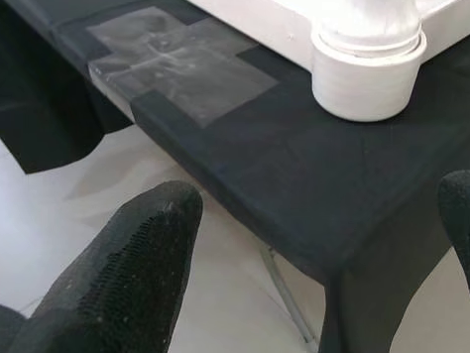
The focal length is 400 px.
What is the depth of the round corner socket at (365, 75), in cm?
21.4
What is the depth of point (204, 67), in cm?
25.8
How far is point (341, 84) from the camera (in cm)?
20.8
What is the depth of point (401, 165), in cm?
19.5
